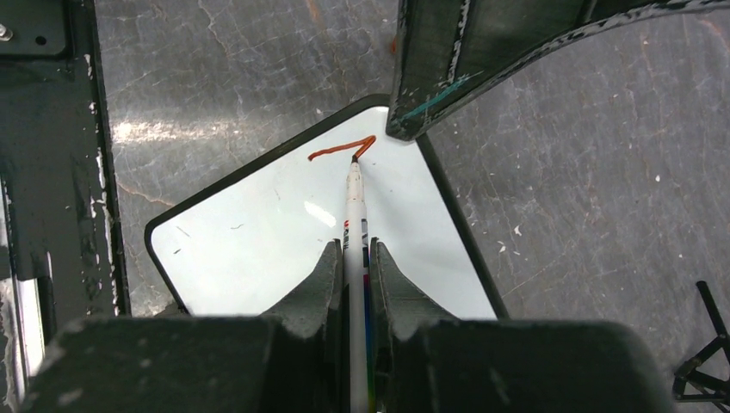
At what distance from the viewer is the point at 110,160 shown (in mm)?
281

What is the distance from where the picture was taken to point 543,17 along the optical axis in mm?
125

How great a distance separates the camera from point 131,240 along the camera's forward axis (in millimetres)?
282

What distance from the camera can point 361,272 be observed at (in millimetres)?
109

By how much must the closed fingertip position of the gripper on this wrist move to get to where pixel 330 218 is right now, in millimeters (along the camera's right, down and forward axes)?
(-16, -11, 54)

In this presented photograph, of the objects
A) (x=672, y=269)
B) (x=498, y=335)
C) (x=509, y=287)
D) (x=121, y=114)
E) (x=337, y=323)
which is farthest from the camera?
(x=672, y=269)

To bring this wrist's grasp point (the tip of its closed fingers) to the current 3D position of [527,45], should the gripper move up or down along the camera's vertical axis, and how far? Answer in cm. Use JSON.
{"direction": "up", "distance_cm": 7.4}

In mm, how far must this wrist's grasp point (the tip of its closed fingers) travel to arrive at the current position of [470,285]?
68

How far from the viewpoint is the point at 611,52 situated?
411mm

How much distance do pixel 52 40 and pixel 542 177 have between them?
1.422 feet

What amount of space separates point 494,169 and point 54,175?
36.8 centimetres

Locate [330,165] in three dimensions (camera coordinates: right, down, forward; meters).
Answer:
(-0.017, -0.022, 0.195)

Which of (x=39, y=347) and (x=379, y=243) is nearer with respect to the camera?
(x=379, y=243)

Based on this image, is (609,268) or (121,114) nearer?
(121,114)

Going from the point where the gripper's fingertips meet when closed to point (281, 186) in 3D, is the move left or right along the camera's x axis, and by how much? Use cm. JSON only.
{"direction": "left", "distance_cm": 4.4}

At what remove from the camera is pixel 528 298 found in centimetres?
37.9

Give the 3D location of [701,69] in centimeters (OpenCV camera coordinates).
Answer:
(41.1, -16.8, 45.0)

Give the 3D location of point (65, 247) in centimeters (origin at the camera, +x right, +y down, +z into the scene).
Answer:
(-21.7, 2.9, 27.0)

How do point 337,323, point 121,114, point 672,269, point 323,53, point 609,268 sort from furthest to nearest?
1. point 672,269
2. point 609,268
3. point 323,53
4. point 121,114
5. point 337,323

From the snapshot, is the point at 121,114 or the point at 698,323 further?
the point at 698,323

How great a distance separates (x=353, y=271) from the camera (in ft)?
0.357

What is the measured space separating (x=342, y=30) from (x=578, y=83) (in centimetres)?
26.2

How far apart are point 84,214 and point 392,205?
0.236 metres

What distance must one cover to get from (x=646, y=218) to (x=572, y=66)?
0.637 ft

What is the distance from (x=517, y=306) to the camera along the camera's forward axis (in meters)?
0.376

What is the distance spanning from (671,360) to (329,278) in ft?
1.719

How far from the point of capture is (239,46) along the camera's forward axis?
30.4cm
